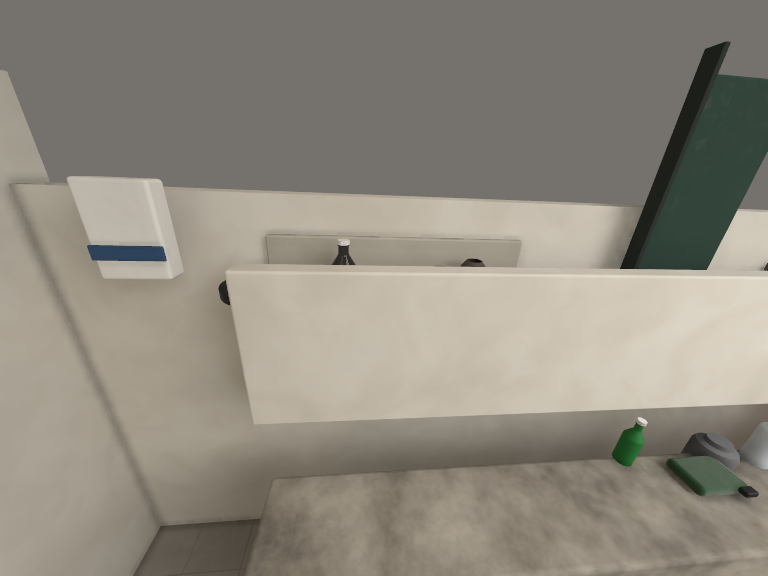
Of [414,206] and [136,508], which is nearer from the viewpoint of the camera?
[414,206]

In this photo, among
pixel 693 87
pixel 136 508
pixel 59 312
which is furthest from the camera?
pixel 136 508

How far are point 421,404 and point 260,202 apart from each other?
3.179ft

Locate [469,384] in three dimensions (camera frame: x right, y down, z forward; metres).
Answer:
(0.318, 0.359, 1.026)

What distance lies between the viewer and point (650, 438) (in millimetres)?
1771

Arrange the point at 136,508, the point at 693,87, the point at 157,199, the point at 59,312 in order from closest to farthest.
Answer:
1. the point at 157,199
2. the point at 693,87
3. the point at 59,312
4. the point at 136,508

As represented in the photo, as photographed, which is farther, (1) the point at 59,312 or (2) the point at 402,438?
(2) the point at 402,438

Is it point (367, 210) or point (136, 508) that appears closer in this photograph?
point (367, 210)

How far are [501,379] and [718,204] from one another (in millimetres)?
1151

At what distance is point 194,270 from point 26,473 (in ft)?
2.998

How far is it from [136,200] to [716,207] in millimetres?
2124

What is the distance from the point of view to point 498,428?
1.610 m

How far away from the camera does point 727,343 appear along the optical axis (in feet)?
3.482

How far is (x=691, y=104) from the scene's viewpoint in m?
0.965

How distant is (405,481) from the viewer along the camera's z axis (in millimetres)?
1076

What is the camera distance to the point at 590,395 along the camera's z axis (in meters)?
1.104

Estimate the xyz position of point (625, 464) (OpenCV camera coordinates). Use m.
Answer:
(1.021, 0.746, 1.166)

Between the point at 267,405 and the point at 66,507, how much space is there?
1020mm

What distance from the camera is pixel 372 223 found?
1094 mm

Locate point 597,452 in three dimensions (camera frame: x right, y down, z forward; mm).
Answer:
(1376, 1060, 1778)

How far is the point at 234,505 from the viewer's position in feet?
5.463

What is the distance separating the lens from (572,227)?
1174mm

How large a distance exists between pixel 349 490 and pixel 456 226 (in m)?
1.103
